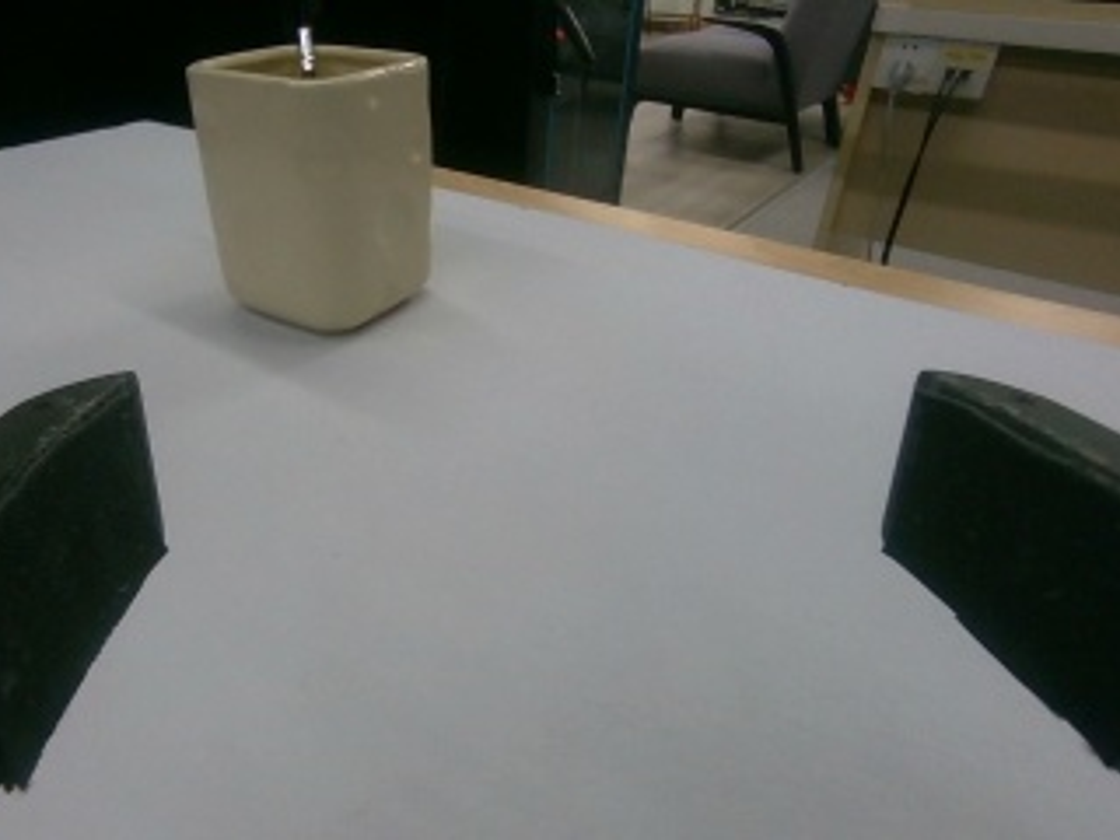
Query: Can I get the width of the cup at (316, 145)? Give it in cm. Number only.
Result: 9.5
